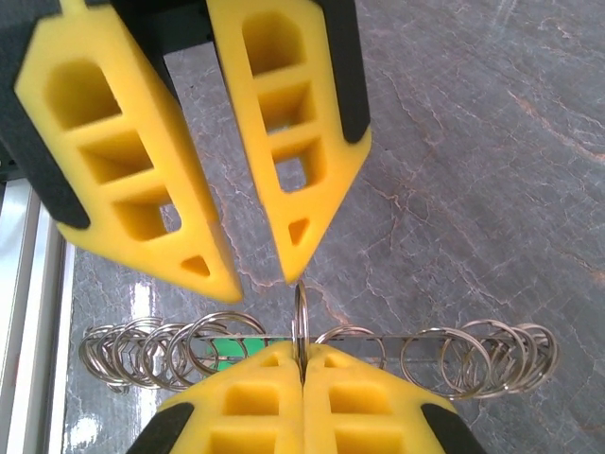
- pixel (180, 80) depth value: 35.9 cm.
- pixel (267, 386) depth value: 7.1 cm.
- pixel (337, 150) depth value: 7.9 cm.
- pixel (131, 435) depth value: 21.1 cm.
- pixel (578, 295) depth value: 24.6 cm.
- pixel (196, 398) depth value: 6.5 cm.
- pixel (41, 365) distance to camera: 23.4 cm.
